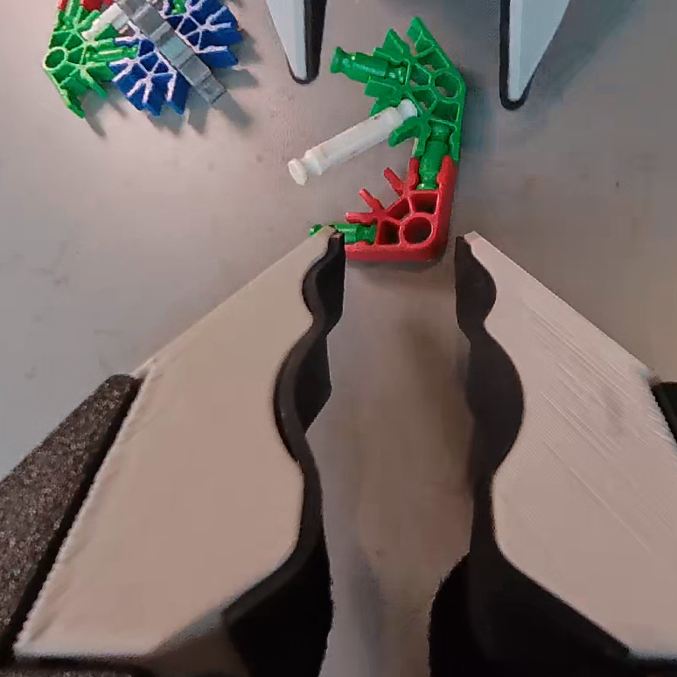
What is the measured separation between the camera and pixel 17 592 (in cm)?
7.3

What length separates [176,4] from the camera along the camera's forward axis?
0.203m

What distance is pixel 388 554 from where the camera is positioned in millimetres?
147

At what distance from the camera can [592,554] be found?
0.232 feet

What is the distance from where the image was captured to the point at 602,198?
15.1 centimetres

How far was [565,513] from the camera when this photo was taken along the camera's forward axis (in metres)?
0.075

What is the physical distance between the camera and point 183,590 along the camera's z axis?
71 mm

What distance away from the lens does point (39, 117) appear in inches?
8.62
